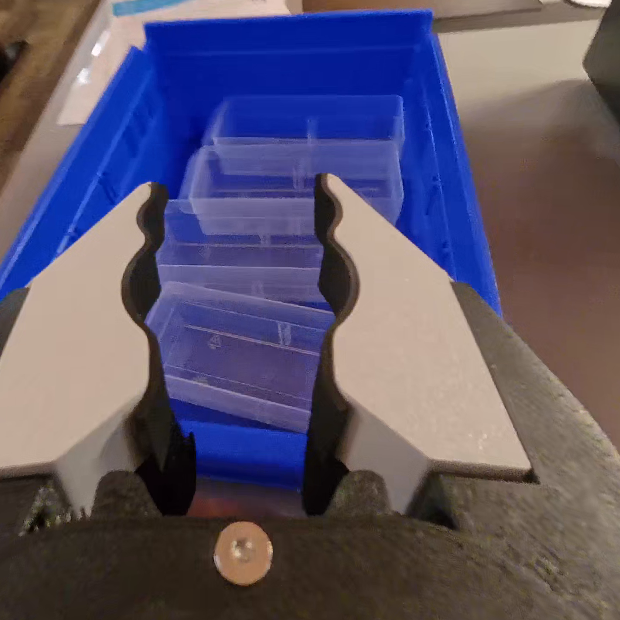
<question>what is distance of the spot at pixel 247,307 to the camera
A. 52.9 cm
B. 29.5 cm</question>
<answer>B. 29.5 cm</answer>
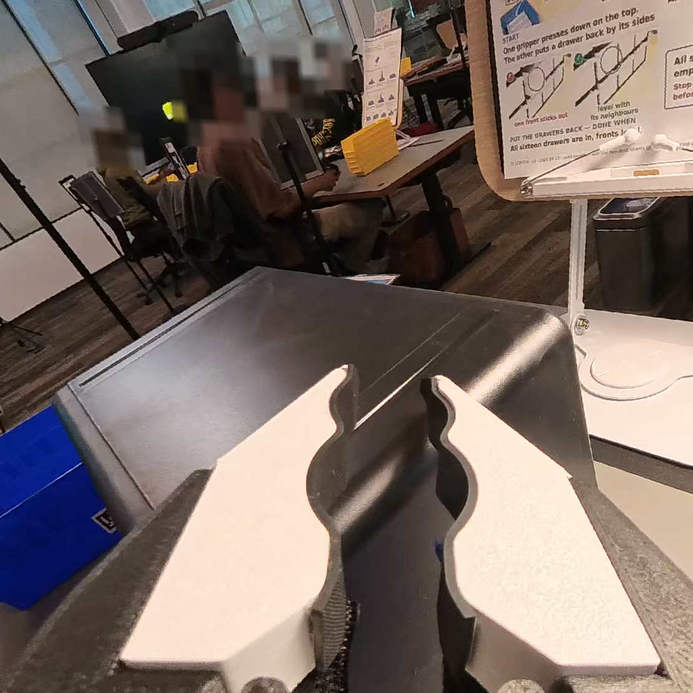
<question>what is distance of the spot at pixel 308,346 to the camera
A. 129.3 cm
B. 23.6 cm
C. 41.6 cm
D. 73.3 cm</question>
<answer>B. 23.6 cm</answer>
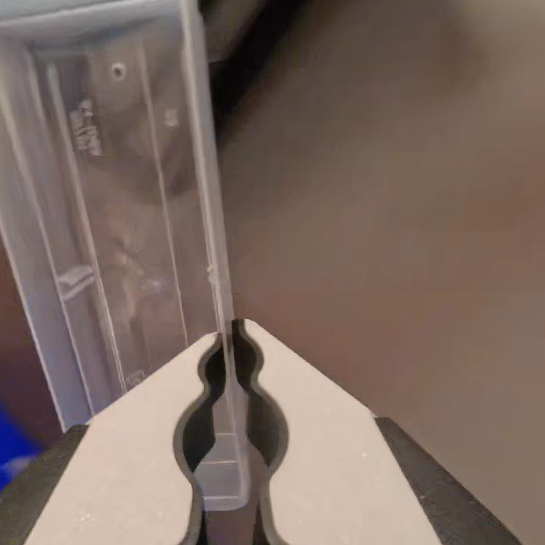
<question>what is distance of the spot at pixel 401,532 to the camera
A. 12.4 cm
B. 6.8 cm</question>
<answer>B. 6.8 cm</answer>
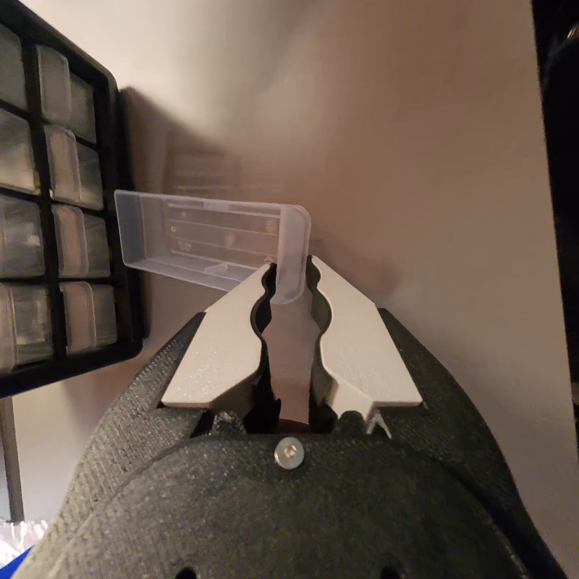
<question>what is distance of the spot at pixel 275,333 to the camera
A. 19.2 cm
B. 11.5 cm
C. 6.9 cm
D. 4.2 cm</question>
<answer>A. 19.2 cm</answer>
